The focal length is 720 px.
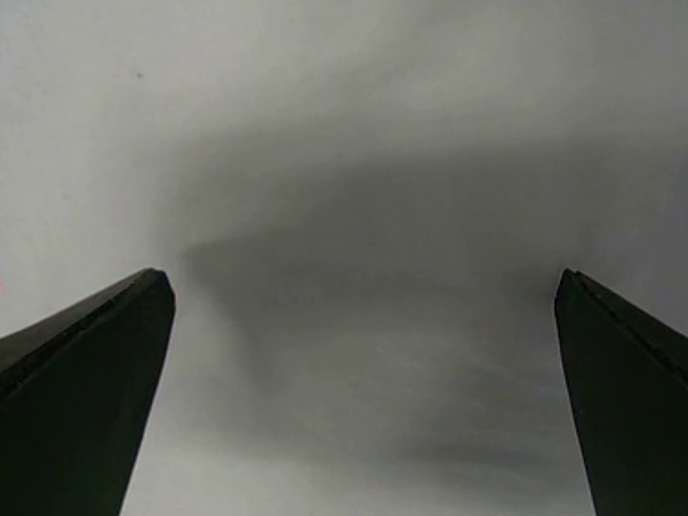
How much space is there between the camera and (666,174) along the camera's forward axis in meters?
0.134

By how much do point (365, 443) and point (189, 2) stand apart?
0.365ft

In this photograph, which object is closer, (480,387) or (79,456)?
(79,456)

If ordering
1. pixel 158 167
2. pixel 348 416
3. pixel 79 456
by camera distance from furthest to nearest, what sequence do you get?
pixel 348 416
pixel 158 167
pixel 79 456

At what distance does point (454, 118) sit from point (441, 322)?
0.048 m

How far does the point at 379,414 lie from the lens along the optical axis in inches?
6.98

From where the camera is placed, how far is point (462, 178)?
0.144 meters

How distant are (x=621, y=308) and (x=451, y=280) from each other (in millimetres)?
44

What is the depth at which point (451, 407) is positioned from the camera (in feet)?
0.563

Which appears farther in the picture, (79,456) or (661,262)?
(661,262)

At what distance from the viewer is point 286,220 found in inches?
6.21

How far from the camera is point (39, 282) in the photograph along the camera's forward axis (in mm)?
181

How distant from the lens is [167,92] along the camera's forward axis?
5.90 inches

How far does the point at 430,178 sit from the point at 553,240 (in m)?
0.029

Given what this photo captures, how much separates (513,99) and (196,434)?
0.393 ft

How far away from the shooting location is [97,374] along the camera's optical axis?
0.117 meters

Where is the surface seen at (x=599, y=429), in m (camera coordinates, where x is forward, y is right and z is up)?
(0.121, 0.044, -0.029)

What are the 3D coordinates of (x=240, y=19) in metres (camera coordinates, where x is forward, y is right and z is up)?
(0.139, -0.020, 0.047)

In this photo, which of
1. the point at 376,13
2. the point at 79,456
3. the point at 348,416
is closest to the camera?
the point at 79,456

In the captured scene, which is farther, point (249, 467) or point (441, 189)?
point (249, 467)

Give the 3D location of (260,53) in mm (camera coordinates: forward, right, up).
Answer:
(141, -16, 41)

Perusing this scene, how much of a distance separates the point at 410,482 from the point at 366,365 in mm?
37

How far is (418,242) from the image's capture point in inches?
6.03
